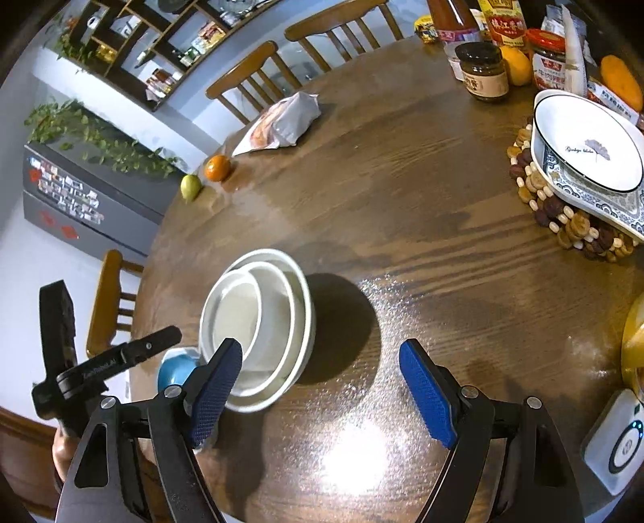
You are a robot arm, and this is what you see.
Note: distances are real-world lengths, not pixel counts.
what is distance between the spot at (254, 91) and the spot at (253, 282)

Around 1305 mm

what is distance between the spot at (249, 208) and the spot at (418, 320)

Around 309 mm

what is distance between the spot at (287, 118) and the spot at (470, 405)

Around 414 mm

What's the depth to the spot at (418, 320)?

Around 181 mm

What's the depth of the spot at (287, 118) in this frame?

Around 336 mm

